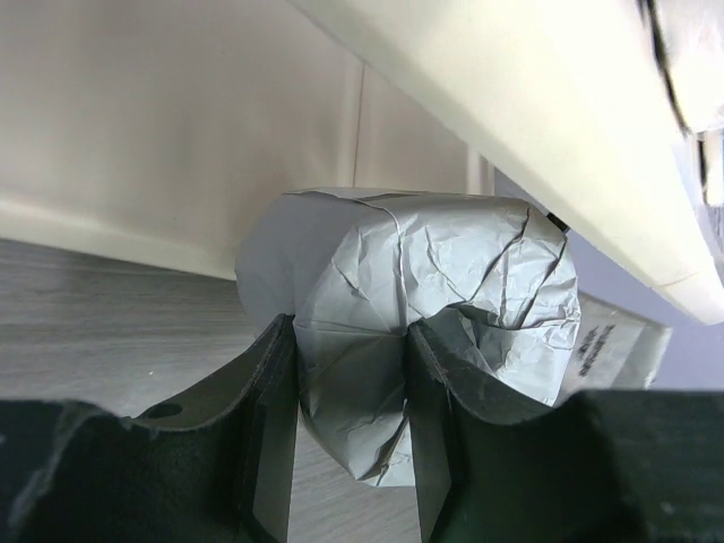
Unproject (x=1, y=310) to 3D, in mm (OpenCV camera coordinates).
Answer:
(-154, 16, 187)

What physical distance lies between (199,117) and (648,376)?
0.28 meters

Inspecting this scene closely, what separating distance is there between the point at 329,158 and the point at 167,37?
12.0cm

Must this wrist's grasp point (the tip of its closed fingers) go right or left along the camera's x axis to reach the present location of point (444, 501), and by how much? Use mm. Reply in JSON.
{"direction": "right", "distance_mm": 18}

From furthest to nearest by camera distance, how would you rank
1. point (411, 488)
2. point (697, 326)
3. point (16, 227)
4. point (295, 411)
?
point (697, 326) > point (411, 488) > point (16, 227) > point (295, 411)

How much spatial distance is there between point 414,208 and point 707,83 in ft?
0.41

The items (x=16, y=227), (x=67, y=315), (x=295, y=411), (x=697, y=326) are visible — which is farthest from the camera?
(x=697, y=326)

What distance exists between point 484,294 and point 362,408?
5.3 cm

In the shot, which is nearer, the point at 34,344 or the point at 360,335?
the point at 360,335

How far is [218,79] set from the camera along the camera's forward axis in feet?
0.80

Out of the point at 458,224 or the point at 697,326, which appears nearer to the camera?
the point at 458,224

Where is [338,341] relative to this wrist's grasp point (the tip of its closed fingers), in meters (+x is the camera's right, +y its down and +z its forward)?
(-0.004, 0.001, -0.022)

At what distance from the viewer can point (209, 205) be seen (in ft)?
0.77

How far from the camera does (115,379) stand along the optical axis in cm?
21.9

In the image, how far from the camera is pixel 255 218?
256 millimetres

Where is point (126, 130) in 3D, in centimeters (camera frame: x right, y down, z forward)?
(-11.0, -6.6, 20.4)

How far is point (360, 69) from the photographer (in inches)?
13.30

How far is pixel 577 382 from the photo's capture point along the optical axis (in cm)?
24.9

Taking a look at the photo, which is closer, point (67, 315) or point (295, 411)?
point (295, 411)

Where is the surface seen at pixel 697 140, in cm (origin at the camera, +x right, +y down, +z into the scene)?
(15.4, -6.1, 20.2)

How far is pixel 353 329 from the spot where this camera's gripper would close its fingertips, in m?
0.02

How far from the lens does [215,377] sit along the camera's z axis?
0.09 meters

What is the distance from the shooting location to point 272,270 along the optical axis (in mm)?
159

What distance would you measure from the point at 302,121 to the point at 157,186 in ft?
0.37

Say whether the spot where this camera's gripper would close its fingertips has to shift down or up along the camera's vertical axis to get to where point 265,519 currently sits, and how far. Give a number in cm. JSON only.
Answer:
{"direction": "down", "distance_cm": 2.9}

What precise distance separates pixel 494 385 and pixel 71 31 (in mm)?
222

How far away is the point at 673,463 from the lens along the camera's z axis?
0.102 feet
